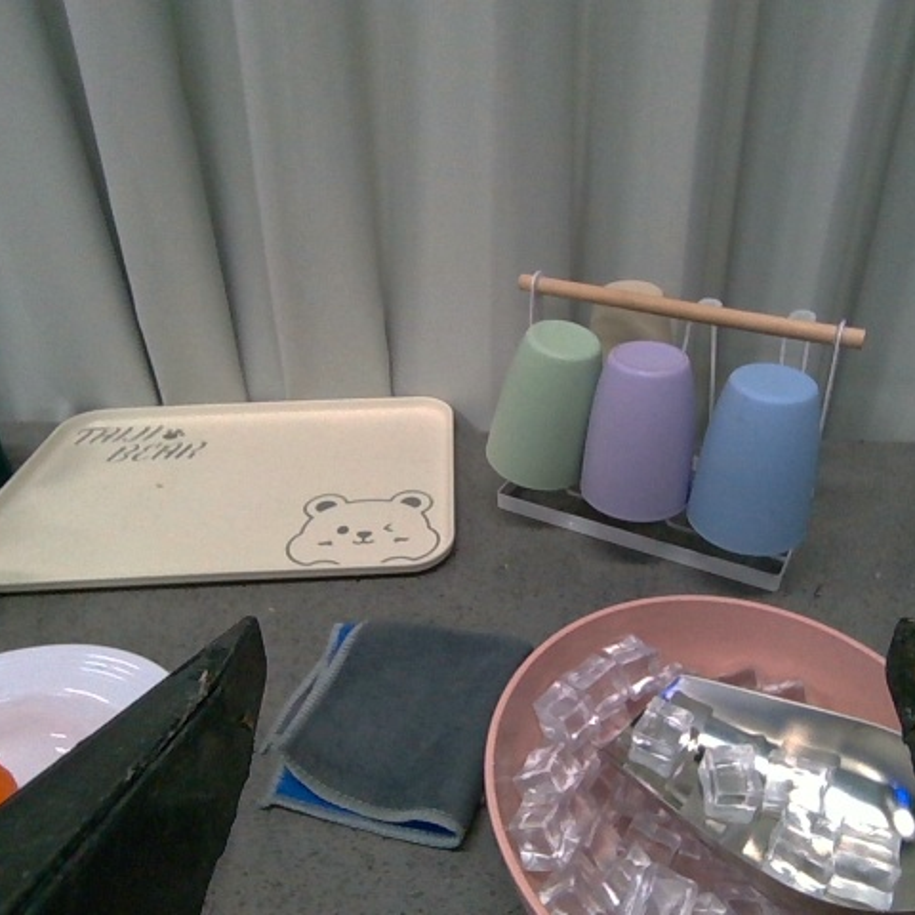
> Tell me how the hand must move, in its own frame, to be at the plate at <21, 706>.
left: 27.9 cm, down: 26.2 cm, forward: 22.5 cm
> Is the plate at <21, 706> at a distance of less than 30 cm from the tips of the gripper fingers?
no
